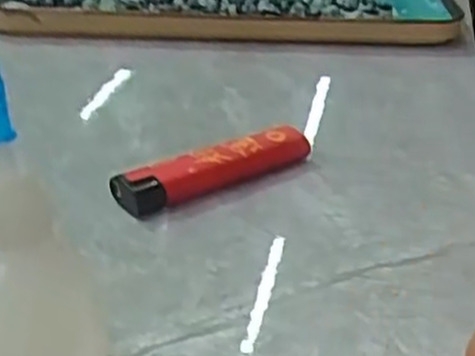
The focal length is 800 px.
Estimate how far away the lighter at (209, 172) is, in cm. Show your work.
Opposite edges: (115, 201), (305, 138)
Physical span ≈ 7.3 cm
Span in the image = sqrt((305 - 115)^2 + (201 - 138)^2) = 200 px
Distance from the camera = focal length * physical span / span in the image = 800 * 7.3 / 200 = 29.2 cm
